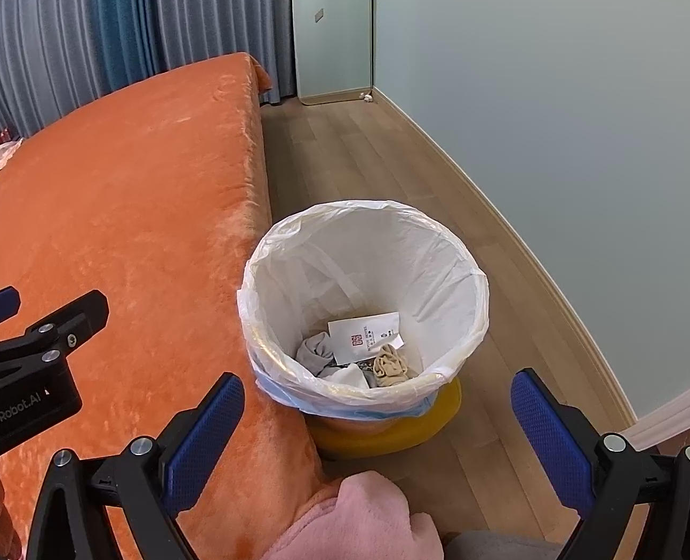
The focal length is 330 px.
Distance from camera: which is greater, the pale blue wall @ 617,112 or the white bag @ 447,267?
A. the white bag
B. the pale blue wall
B
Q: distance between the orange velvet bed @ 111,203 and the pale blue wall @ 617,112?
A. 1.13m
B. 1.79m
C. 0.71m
A
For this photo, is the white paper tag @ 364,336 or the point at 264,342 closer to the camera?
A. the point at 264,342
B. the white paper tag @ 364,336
A
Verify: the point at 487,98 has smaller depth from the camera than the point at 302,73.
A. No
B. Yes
B
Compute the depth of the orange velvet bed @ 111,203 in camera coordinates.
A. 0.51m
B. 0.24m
A
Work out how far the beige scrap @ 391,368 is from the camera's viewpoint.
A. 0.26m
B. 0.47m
B
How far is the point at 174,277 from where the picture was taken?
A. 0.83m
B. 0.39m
B
